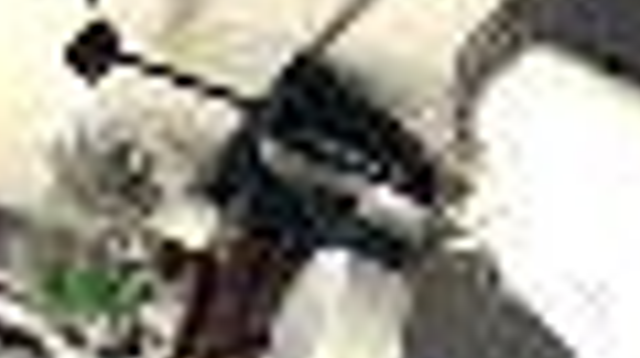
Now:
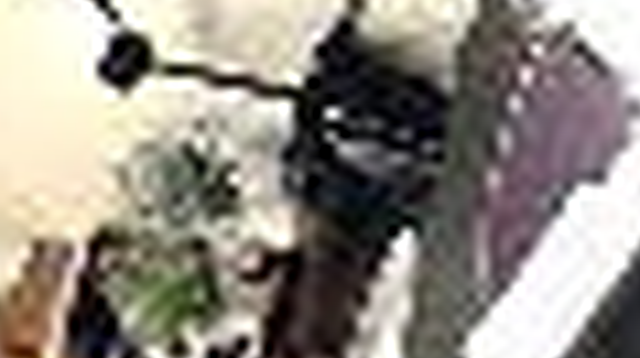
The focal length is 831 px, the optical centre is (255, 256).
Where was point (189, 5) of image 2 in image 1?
[166, 10]
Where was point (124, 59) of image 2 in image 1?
[92, 48]
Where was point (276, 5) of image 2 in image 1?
[257, 19]
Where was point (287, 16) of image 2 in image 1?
[264, 31]
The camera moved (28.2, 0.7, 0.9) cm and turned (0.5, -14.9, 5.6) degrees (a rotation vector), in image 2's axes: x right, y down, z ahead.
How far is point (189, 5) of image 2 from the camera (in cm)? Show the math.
Same point in image 1: (166, 10)
Lens distortion: too large to triangulate
Depth by eye ≈ 137.7 cm
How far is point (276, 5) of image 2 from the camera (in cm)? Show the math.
Same point in image 1: (257, 19)
Lens distortion: small
Without the rotation = (257, 19) rotated by (-0.5, 14.9, -5.6) degrees = (454, 10)
Shift in x = 454 − 276 = 178 px
Pixels from centre = 454 − 255 = 199 px
Depth = (focal length × move right − pixels from centre × move ahead) ÷ shift = (831 × 28.2 − 199 × 0.9) ÷ 178 = (23434.2 − 179.1) ÷ 178 = 23255.1 ÷ 178 = 130.6 cm
